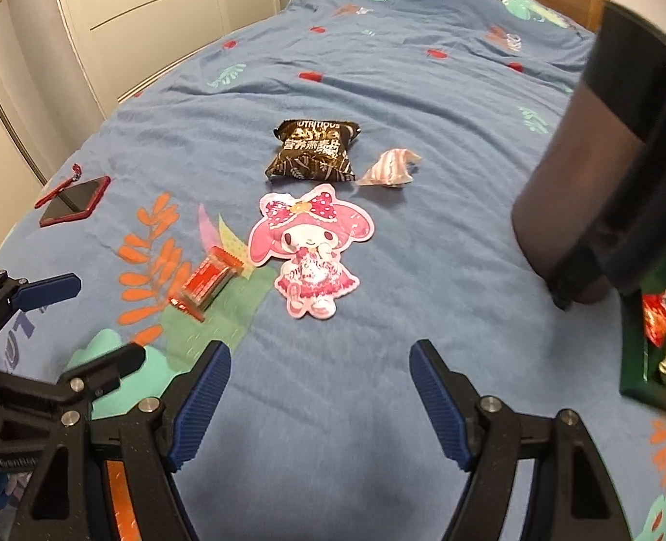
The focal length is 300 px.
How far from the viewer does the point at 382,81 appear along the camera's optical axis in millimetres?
372

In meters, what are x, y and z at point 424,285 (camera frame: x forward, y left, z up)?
(0.212, -0.067, -0.011)

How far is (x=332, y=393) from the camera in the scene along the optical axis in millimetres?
178

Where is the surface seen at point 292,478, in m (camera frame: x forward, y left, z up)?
(0.148, 0.023, -0.127)

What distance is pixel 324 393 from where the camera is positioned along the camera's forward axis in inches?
7.00

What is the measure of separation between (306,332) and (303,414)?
2.23 inches

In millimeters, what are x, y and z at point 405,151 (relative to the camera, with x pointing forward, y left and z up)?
(248, -66, 106)

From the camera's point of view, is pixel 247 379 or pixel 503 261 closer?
pixel 247 379

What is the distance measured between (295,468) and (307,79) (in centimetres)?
46.9

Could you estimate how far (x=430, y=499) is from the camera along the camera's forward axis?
13.6 centimetres

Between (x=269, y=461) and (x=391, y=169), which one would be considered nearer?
(x=269, y=461)

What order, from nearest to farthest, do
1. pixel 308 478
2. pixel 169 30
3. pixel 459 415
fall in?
pixel 459 415 → pixel 308 478 → pixel 169 30

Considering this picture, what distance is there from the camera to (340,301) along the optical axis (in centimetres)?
21.0

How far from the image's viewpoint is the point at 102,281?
0.748ft

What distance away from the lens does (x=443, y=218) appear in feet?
0.788

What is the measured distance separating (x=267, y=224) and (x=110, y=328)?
0.171 metres

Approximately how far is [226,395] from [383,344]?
4.36 inches

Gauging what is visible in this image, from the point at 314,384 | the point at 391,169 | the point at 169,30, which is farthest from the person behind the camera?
the point at 169,30

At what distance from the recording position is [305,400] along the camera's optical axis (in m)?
0.176

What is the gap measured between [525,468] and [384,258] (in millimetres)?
191

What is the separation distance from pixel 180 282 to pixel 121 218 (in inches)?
5.22

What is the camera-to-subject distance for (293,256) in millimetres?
228

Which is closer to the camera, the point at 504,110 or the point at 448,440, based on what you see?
the point at 448,440
